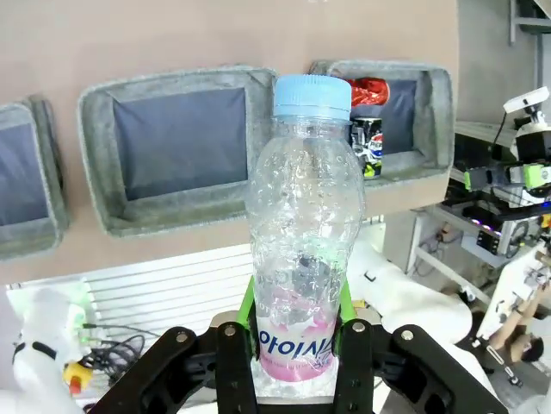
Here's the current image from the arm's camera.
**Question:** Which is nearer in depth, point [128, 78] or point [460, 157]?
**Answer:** point [128, 78]

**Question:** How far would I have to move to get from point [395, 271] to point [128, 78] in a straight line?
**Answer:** 66.9 cm

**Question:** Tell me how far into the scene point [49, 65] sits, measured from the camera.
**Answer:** 34.6 cm

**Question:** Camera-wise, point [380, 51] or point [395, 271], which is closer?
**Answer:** point [380, 51]

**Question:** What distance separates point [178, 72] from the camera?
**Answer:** 36.1 cm

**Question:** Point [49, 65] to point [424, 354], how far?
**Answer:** 54.7 cm

